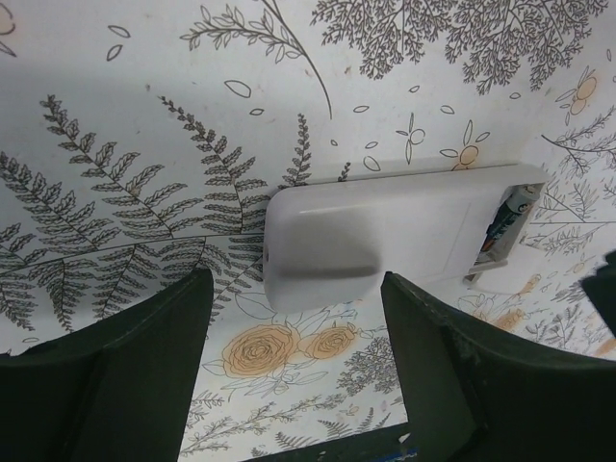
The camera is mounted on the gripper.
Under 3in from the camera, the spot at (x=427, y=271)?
no
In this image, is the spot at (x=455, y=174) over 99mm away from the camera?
yes
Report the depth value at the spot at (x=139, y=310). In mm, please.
100mm
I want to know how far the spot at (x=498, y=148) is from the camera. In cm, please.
16.7cm
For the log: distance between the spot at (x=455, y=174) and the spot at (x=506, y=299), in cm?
14.2cm
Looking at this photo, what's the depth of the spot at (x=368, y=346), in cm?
22.4cm
